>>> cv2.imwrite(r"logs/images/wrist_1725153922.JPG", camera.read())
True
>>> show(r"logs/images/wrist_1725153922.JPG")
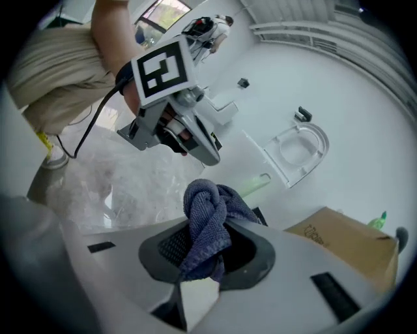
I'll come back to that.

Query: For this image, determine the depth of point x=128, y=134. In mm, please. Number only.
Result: 130
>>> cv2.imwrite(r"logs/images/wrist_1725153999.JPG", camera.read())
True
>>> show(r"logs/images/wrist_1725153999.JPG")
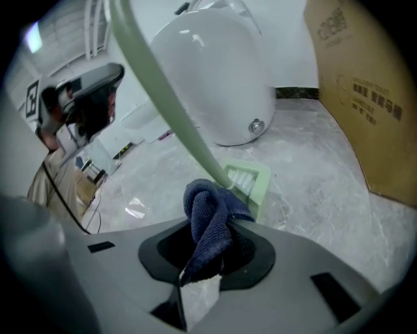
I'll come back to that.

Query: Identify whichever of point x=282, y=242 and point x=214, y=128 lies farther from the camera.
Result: point x=214, y=128
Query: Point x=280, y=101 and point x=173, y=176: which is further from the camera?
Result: point x=280, y=101
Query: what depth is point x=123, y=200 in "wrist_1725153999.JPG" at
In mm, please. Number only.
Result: 407
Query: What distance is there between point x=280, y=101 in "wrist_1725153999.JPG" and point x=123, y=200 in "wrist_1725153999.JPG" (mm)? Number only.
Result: 1186
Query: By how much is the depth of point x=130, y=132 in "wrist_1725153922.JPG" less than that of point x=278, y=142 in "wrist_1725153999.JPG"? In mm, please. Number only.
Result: 167
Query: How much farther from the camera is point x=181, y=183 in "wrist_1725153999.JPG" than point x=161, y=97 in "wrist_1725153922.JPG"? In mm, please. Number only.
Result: 253
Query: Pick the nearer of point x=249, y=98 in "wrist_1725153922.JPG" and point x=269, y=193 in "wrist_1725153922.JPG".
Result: point x=269, y=193 in "wrist_1725153922.JPG"
